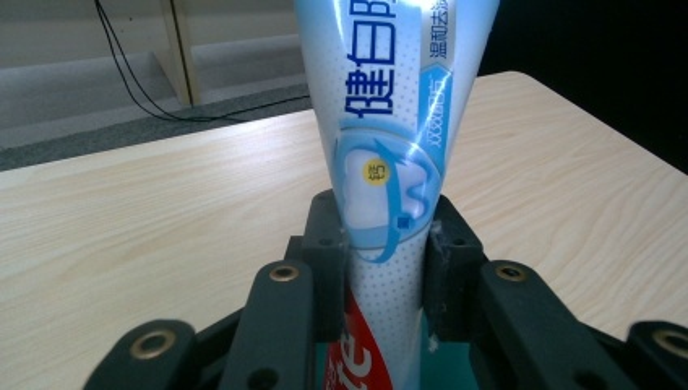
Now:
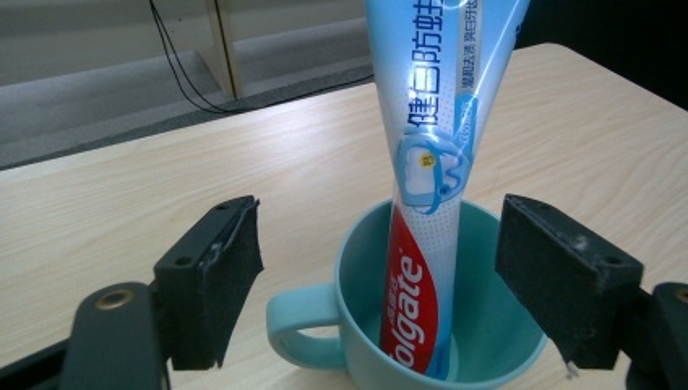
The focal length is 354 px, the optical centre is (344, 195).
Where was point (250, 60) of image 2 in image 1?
[210, 67]
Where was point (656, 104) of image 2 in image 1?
[617, 141]
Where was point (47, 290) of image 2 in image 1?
out of view
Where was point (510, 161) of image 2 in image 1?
[477, 201]
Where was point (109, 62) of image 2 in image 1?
[45, 59]
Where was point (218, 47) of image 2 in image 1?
[173, 51]
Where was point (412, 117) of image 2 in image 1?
moved
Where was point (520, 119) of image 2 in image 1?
[486, 153]
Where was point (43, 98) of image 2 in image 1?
out of view
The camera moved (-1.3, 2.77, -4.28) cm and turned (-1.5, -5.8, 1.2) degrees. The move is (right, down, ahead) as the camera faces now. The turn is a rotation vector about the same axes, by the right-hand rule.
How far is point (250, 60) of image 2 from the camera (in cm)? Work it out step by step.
Same point in image 1: (210, 67)
Lens distortion: small
Corrected for the turn = (210, 67) rotated by (1.5, 5.8, -1.2) degrees = (246, 63)
Shift in x = 246 − 250 = -4 px, too small to triangulate
Depth ≈ 171.0 cm
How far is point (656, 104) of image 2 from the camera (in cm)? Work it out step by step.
Same point in image 1: (617, 141)
Lens distortion: small
Corrected for the turn = (617, 141) rotated by (1.5, 5.8, -1.2) degrees = (679, 119)
Shift in x = 679 − 656 = 23 px
Pixels from centre = 679 − 344 = 335 px
Depth = (focal length × move right − pixels from centre × move ahead) / shift = (354 × (-1.3) − 335 × (-4.28)) / 23 = (-460.2 − (-1433.8)) / 23 = 973.6 / 23 = 42.3 cm
